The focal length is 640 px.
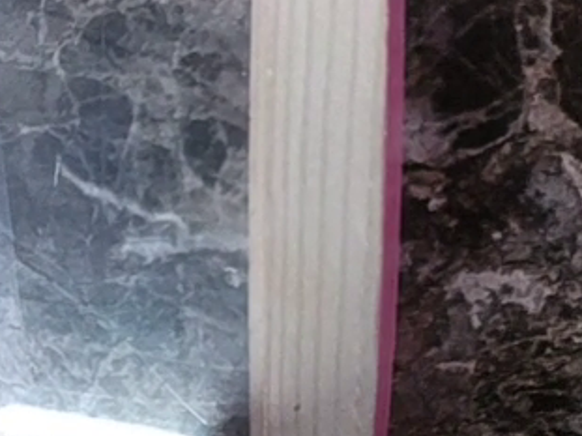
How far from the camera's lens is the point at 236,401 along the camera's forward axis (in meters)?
0.10

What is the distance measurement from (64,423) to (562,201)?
3.84 inches

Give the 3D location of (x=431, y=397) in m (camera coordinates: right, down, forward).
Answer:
(0.022, 0.028, 0.095)

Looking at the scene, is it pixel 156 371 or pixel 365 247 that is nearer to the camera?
pixel 365 247

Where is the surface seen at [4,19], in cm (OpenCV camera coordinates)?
(-5.2, -3.5, 10.5)

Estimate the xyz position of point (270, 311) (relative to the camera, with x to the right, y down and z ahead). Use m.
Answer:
(-0.003, 0.012, 0.081)

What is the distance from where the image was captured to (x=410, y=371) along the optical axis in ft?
0.31

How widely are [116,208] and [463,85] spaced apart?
0.06 metres

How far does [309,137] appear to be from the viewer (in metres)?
0.07

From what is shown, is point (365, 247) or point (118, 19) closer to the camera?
point (365, 247)

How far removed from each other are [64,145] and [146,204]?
19 mm

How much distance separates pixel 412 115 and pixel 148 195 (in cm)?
4.4

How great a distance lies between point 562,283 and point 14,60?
3.87 inches

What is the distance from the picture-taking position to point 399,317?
0.310 feet

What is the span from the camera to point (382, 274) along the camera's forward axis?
0.07 meters

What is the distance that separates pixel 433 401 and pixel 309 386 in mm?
27

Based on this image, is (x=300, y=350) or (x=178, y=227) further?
(x=178, y=227)

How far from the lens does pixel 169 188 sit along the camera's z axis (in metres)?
0.10

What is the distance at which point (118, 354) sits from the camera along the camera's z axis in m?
0.11

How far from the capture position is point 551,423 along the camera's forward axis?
3.58 inches

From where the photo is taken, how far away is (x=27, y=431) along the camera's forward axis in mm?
119
